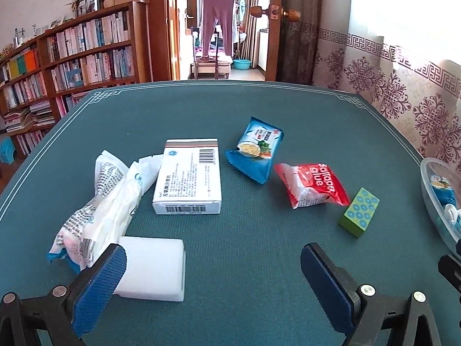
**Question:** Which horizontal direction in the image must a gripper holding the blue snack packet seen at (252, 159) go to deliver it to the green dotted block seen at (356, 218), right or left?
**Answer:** right

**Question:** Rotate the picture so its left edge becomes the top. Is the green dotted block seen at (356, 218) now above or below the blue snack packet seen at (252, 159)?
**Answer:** below

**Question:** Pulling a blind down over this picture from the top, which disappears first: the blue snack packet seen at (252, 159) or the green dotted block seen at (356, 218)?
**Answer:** the blue snack packet

